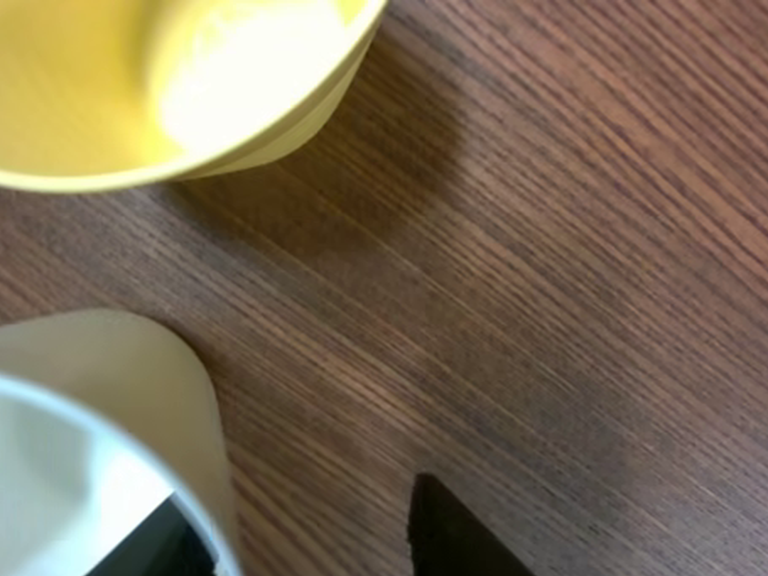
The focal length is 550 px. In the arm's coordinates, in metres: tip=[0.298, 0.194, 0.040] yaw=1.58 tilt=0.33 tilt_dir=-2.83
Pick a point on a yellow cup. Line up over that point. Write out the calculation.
Yellow cup: at (56, 95)
Going straight down, the gripper lands at: (336, 403)
Offset right in the image ~ -0.050 m
Offset up in the image ~ 0.070 m
Image right, in the arm's axes = (cos(yaw), sin(yaw)) = (cos(1.58), sin(1.58)) = (-0.009, 1.000)
Image up, in the arm's axes = (-sin(yaw), cos(yaw)) = (-1.000, -0.009)
Move = offset right * image right + offset up * image up = -0.050 * (-0.009, 1.000) + 0.070 * (-1.000, -0.009) = (-0.070, -0.051) m
Target = tip + move = (0.298, 0.194) + (-0.070, -0.051) = (0.228, 0.143) m
Distance to move = sqrt((-0.070)**2 + (-0.051)**2) = 0.087 m
Lined up to begin with (within 0.02 m)? 0.087 >= 0.02, so no
